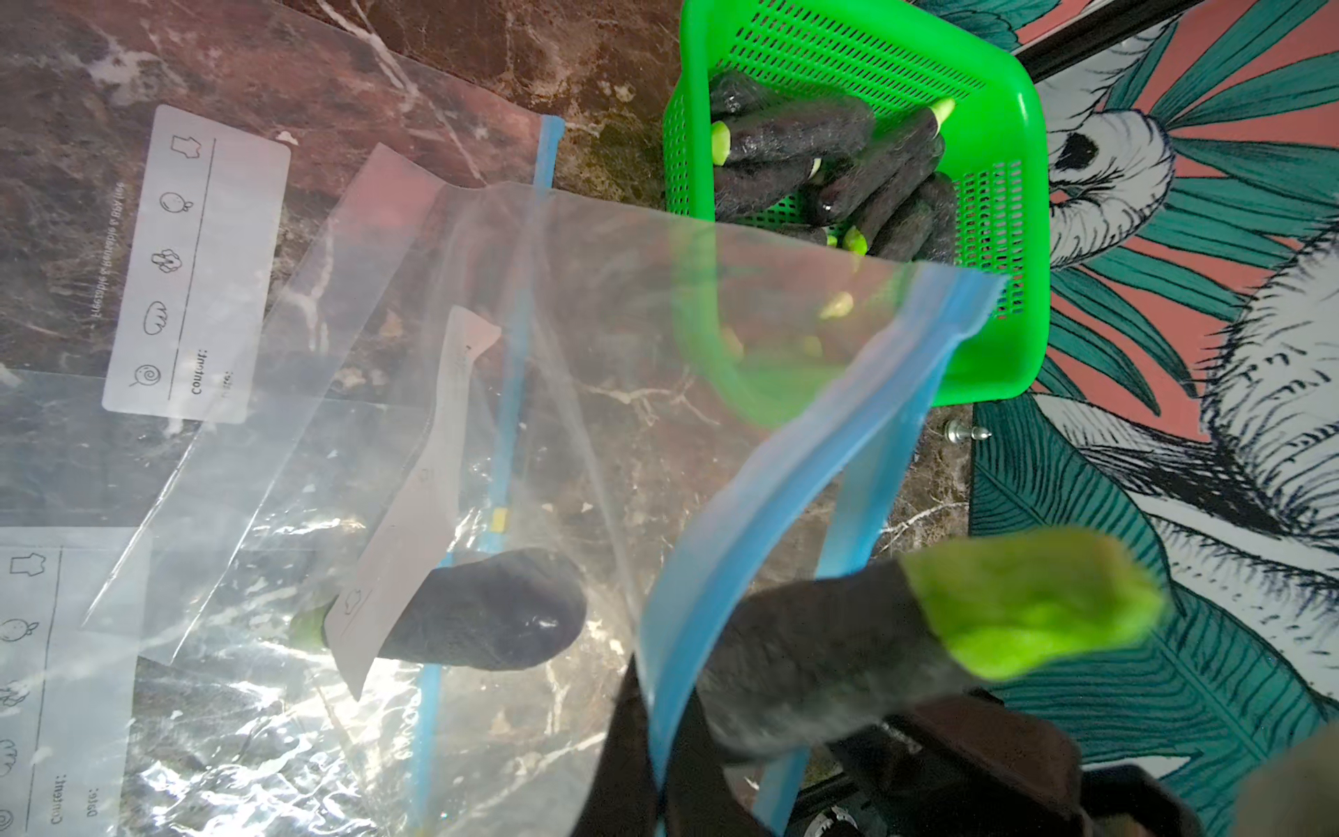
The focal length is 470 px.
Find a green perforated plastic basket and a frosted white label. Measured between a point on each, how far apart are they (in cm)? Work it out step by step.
Green perforated plastic basket: pixel (872, 47), depth ≈ 33.9 cm
Frosted white label: pixel (216, 172), depth ≈ 23.4 cm
Offset in the image plane ≈ 40.0 cm
Depth offset = 33.9 − 23.4 = 10.5 cm
Distance = √(offset in the image plane² + depth offset²) = √(40.0² + 10.5²) = 41.4 cm
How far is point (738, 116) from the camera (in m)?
0.332
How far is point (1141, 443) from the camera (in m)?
0.479
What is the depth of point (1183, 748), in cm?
43.9
